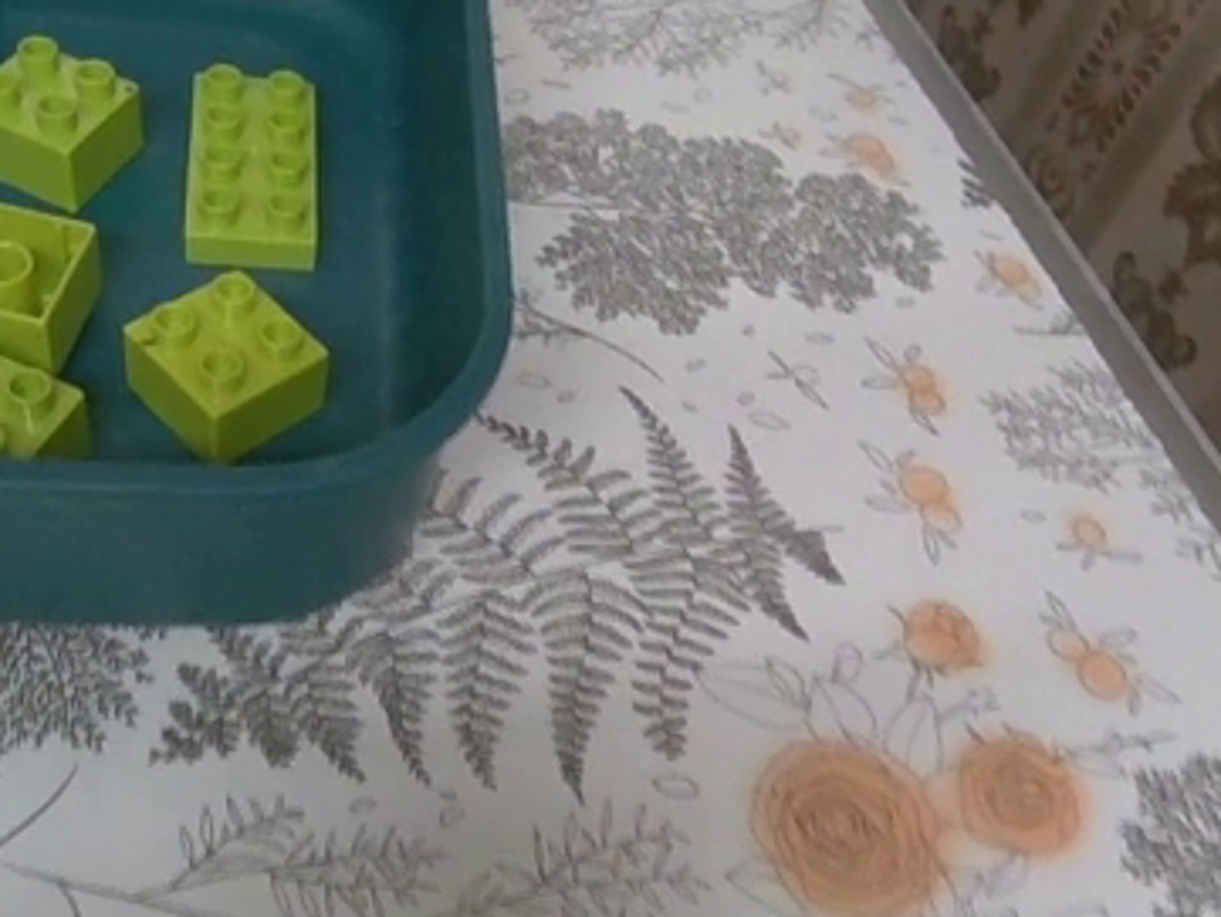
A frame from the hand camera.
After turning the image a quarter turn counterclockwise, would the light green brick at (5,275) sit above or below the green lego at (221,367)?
below

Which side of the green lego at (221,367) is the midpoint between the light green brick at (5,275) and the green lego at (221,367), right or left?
left

